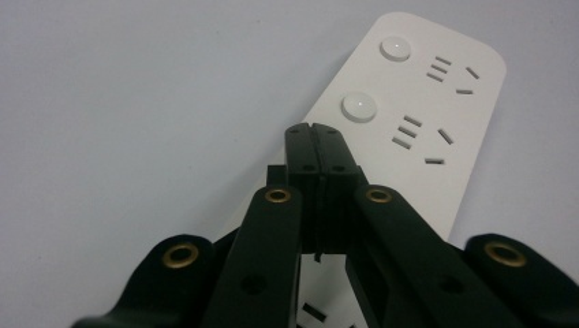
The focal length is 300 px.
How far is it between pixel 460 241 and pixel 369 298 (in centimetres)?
8.8

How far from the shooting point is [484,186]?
5.80 inches

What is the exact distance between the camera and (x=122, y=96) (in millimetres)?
162

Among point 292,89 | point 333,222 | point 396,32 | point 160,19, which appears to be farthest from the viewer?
point 160,19

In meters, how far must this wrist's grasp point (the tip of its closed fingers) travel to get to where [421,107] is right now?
0.06

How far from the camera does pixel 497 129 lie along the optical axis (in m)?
0.17

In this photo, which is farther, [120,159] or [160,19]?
[160,19]

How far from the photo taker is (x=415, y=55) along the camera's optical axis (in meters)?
0.14

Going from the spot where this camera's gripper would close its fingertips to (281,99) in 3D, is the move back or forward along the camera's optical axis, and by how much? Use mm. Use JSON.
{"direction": "forward", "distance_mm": 55}

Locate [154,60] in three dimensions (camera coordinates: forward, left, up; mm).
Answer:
(176, 80, 62)

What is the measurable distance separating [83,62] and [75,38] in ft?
0.07

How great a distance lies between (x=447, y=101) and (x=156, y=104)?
0.14 metres

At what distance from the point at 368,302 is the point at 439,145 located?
0.08 m

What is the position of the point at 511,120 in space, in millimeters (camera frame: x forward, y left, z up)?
(168, -126, 25)

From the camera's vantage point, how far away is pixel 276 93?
0.551ft

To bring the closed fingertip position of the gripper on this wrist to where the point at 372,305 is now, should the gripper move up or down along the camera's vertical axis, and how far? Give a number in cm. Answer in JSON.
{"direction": "down", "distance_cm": 3.0}

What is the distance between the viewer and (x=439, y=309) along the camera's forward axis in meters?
0.05

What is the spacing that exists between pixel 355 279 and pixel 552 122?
16.9 centimetres

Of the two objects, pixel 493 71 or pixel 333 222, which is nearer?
pixel 333 222

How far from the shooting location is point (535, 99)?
0.18 m

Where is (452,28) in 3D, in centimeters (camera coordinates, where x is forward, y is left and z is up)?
(20.4, -11.3, 9.4)

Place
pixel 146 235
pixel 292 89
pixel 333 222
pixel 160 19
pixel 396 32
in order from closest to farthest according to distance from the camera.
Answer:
pixel 333 222
pixel 146 235
pixel 396 32
pixel 292 89
pixel 160 19

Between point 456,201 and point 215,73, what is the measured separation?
14.0cm

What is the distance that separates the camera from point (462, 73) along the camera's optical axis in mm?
137

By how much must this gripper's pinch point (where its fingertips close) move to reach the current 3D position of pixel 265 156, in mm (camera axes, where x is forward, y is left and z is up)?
(37, 22, 6)

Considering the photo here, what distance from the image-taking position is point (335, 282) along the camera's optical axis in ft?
0.30
